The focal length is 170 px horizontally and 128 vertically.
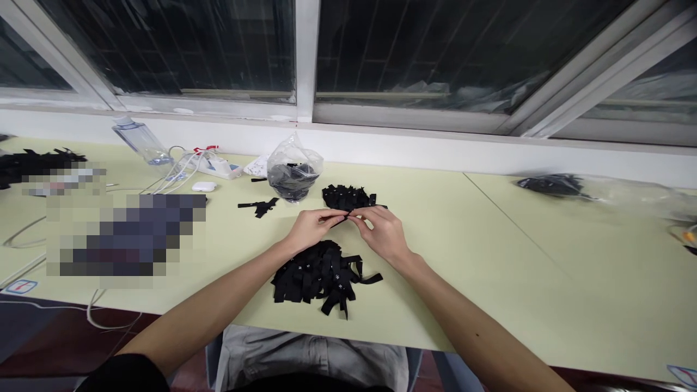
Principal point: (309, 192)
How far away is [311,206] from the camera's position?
45.3cm

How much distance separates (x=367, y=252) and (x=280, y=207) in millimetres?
244

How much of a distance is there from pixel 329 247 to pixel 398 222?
14.6 cm

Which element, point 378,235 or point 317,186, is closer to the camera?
point 378,235

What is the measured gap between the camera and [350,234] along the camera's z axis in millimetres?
394

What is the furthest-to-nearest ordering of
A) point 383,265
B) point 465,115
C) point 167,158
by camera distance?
1. point 465,115
2. point 167,158
3. point 383,265

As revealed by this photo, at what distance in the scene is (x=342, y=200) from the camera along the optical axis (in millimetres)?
454

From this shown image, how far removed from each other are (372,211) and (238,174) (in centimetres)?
42.8

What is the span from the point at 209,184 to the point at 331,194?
349mm

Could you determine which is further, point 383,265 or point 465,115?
point 465,115

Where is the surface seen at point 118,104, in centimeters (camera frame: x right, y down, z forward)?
(-65.2, -39.8, 58.1)

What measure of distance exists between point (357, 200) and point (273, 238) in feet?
0.803

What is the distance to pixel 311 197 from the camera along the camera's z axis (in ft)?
1.577

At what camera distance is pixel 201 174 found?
21.40 inches

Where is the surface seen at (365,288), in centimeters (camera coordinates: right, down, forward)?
(10.0, 22.6, 30.3)

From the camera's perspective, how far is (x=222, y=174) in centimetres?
50.8

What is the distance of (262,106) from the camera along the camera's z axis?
0.551 metres

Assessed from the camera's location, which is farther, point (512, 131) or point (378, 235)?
point (512, 131)

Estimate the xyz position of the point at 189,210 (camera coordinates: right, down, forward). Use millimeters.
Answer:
(-312, 63, 442)

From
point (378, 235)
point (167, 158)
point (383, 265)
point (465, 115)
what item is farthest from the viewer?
point (465, 115)

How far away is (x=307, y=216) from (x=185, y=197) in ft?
1.088

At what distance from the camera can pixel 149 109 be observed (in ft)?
1.924

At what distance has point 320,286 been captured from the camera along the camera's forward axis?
29.9 centimetres
